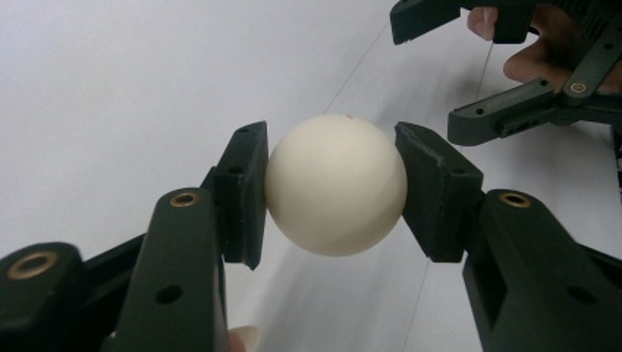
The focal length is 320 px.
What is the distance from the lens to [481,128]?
0.141 metres

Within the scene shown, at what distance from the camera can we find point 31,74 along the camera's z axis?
19.4cm

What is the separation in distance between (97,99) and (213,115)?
0.069 m

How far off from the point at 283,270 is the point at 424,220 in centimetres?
9.5

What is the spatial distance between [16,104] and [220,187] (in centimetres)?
19.1

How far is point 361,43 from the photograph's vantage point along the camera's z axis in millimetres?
268

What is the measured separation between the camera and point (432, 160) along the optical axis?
0.230 feet

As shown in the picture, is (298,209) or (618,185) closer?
(298,209)

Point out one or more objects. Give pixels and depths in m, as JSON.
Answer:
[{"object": "white ball", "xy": [336, 184], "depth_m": 0.069}]

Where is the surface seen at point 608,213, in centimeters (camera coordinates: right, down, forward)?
(19.2, 2.4, 20.4)

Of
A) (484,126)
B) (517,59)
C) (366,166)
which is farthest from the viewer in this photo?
(517,59)

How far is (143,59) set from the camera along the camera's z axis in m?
0.216

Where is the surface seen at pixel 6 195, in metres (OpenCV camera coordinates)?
(-0.145, 0.009, 0.151)

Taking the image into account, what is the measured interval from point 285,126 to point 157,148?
0.076 meters

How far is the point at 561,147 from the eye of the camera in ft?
0.765

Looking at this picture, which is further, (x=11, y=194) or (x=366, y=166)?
(x=11, y=194)

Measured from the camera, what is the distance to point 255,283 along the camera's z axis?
0.147 meters

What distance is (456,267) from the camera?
0.167 meters
